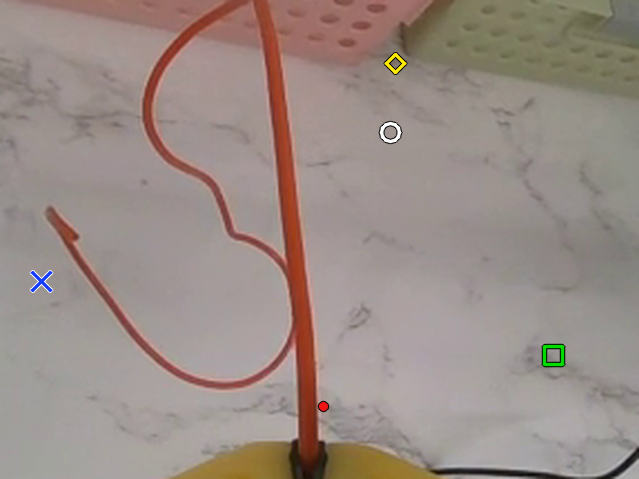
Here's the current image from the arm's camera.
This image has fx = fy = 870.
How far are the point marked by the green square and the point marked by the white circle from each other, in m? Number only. 0.127
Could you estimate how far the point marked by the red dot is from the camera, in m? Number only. 0.352
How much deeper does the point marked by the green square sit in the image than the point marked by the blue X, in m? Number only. 0.071
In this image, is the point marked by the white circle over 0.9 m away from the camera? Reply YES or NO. NO.
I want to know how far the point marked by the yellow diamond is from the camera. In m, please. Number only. 0.423
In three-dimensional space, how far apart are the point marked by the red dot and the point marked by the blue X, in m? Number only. 0.122
